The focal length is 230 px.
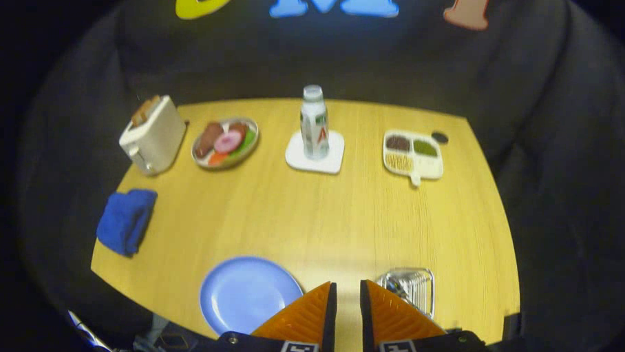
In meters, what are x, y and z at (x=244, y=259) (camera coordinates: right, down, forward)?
(-0.133, 0.172, 0.381)

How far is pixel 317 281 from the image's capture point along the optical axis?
36.3 centimetres

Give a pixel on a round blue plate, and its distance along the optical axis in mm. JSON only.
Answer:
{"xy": [246, 295], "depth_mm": 348}

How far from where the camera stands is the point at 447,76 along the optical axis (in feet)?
1.761

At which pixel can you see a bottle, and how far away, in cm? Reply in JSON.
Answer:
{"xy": [314, 122], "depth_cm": 44.0}

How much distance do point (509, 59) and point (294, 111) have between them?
716mm

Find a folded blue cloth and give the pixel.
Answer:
[125,220]

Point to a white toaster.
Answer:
(153,134)

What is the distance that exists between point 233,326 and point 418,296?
0.347 metres

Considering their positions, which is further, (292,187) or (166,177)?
(166,177)

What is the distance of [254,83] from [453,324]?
95.3 centimetres

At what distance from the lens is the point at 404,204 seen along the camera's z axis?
45.4 centimetres

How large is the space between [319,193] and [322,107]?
8.18 inches

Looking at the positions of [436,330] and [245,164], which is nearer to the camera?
[436,330]

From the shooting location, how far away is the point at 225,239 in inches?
17.06

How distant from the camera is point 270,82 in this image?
2.342 ft

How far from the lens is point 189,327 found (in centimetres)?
30.1

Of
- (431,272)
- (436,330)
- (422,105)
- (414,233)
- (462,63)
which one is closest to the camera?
(436,330)

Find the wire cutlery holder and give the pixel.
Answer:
(413, 286)

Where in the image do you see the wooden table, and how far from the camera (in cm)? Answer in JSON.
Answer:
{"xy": [318, 222], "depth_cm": 44.3}

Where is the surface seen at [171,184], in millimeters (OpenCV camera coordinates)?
(-400, 17, 546)

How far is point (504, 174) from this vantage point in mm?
647

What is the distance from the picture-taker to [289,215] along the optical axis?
0.459m
